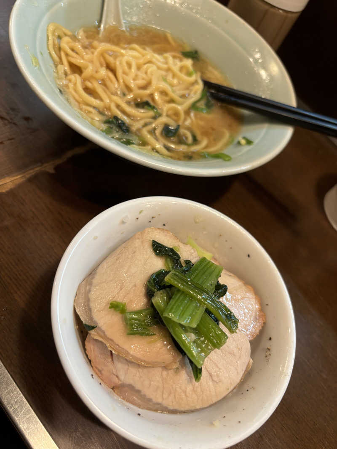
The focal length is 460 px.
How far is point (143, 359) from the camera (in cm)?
21.2
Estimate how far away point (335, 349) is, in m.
0.30
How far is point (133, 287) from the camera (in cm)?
22.6
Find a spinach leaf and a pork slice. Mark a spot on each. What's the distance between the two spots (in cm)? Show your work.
Spinach leaf: at (169, 254), depth ≈ 23.9 cm
Pork slice: at (179, 378), depth ≈ 21.7 cm
Gap in the image plane ≈ 5.8 cm
Depth gap = 23.9 - 21.7 = 2.2 cm
Straight-line distance = sqrt(gap in the image plane^2 + depth gap^2) = sqrt(5.8^2 + 2.2^2) = 6.2 cm
